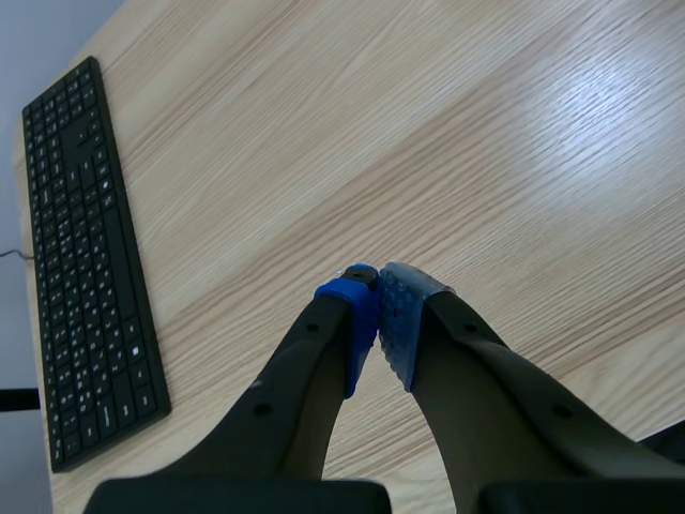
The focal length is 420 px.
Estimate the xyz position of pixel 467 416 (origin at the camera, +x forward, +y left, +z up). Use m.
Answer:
(0.085, -0.025, -0.031)

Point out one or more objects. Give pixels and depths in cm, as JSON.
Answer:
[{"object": "keyboard", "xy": [86, 268], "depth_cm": 36.1}, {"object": "tabletop", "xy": [353, 129], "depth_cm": 28.7}]

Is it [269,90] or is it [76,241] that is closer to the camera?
[269,90]

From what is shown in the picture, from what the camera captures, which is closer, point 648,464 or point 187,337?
point 648,464

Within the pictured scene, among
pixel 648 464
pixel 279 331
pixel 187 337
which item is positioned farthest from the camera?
pixel 187 337

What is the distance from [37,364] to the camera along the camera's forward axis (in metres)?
0.374

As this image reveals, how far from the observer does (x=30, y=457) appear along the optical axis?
1.880ft

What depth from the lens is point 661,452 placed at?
17.5 centimetres

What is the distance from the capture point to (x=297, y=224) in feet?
0.947

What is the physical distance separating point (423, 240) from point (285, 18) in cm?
23.5

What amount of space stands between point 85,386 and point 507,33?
1.268 ft

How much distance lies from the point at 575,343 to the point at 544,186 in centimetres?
8.2

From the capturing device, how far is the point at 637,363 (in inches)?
7.29

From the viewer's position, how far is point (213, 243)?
32.0 centimetres

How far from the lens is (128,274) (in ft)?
1.114

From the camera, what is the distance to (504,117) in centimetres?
24.0

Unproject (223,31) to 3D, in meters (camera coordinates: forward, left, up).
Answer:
(0.379, 0.111, 0.213)
